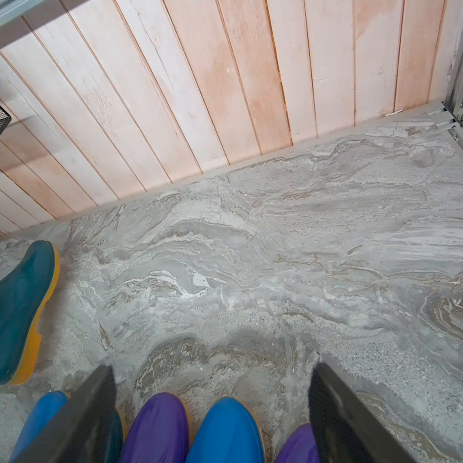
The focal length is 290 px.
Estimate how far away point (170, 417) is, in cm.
33.8
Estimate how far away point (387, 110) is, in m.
0.53
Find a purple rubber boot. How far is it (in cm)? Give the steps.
Position in the image: (154, 450)
Opposite edges: (128, 432), (188, 448)
Apparent size = sqrt((188 - 128)^2 + (448 - 432)^2) = 62 px
True size ≈ 7.4 cm
Distance from the camera = focal length * true size / apparent size = 290 * 7.4 / 62 = 34.6 cm
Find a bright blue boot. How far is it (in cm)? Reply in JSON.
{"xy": [226, 450], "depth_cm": 29.6}
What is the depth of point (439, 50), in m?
0.45
